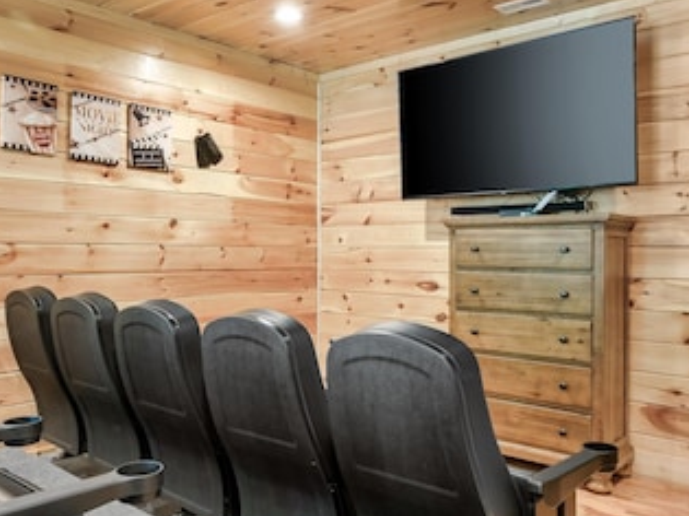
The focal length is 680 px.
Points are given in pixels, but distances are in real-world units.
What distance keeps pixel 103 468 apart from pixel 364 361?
6.39ft

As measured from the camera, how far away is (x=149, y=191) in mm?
4089

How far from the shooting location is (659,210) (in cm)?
356

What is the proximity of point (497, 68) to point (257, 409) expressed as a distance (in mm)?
2796

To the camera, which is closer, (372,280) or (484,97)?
(484,97)

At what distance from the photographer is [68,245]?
369 centimetres

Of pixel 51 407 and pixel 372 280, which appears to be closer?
pixel 51 407

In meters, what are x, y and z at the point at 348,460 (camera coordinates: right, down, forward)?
(0.01, 0.49, 1.63)

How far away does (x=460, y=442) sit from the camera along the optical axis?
1.34 meters

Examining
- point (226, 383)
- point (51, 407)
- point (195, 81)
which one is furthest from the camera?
point (195, 81)

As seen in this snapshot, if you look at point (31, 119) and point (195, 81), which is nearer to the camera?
point (31, 119)

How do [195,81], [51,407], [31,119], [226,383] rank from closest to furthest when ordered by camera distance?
[226,383] → [51,407] → [31,119] → [195,81]

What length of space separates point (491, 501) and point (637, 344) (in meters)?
2.54

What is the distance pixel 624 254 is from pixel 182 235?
8.47 feet

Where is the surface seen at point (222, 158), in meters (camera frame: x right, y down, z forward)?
(-0.81, -0.66, 4.51)

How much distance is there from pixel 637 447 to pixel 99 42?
3.70 meters

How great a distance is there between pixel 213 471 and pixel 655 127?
285 centimetres

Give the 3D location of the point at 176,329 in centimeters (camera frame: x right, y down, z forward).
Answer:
(-52, 22, 209)

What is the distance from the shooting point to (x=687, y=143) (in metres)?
3.48

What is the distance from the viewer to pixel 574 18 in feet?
12.8

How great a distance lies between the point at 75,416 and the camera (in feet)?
9.31

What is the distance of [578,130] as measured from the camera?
360 centimetres

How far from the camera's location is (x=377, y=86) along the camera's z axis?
4.91 metres
